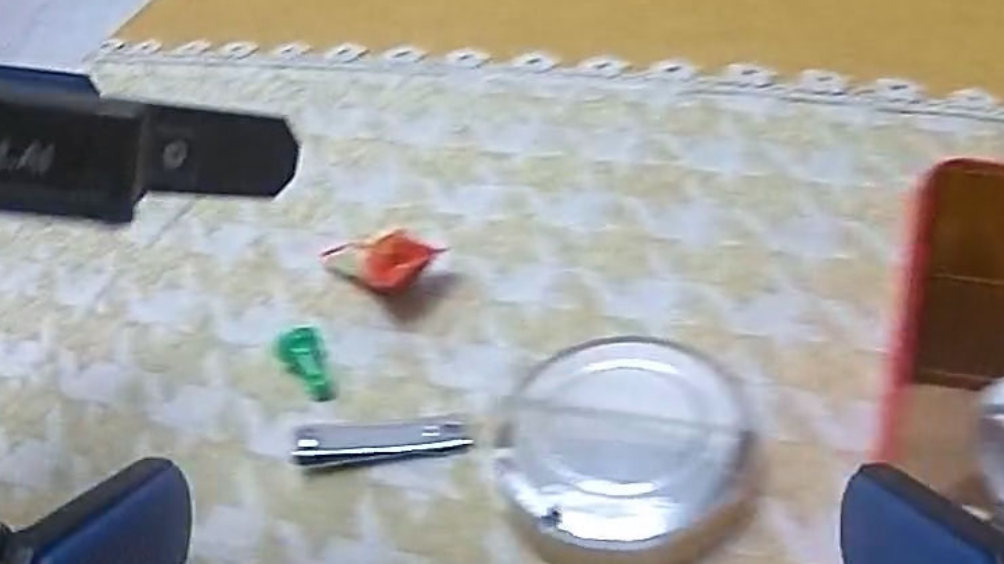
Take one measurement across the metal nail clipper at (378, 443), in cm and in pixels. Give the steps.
True span ≈ 5.9 cm
Opposite edges: (291, 450), (473, 436)
Span in pixels = √((473 − 291)² + (450 − 436)²) = 183 px
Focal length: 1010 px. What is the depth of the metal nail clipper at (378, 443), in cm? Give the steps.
Distance from the camera = focal length × true span ÷ span in pixels = 1010 × 5.9 ÷ 183 = 32.6 cm
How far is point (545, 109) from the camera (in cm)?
45.5
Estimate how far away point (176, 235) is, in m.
0.426
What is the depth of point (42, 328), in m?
0.390
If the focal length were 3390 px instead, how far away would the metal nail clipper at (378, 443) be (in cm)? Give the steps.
Distance from the camera = focal length × true span ÷ span in pixels = 3390 × 5.9 ÷ 183 = 109.3 cm
